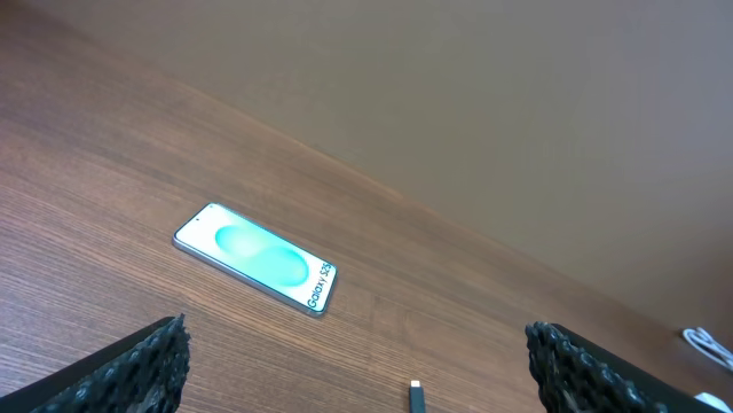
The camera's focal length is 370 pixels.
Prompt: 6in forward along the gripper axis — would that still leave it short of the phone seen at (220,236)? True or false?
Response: True.

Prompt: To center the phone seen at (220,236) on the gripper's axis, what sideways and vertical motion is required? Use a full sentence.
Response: The in-plane displacement from the gripper axis to the phone seen at (220,236) amounts to 5.3in to the left and 4.0in down.

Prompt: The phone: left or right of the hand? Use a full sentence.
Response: Relative to my fingers, the phone is on my left.

